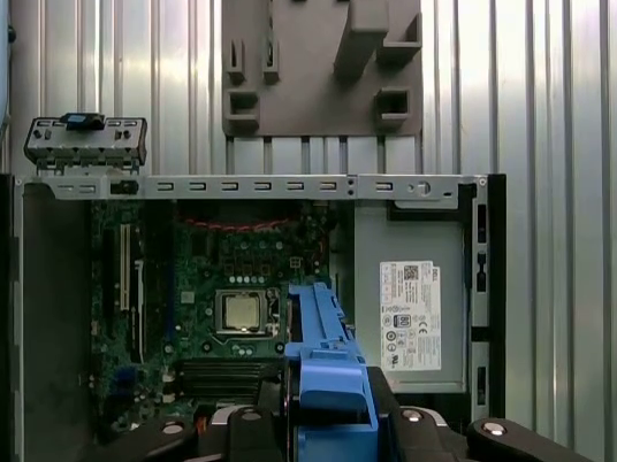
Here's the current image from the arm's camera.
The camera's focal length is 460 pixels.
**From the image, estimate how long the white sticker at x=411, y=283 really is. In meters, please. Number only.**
0.076

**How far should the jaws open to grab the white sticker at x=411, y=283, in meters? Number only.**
0.041

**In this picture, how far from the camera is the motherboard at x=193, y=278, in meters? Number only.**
0.461

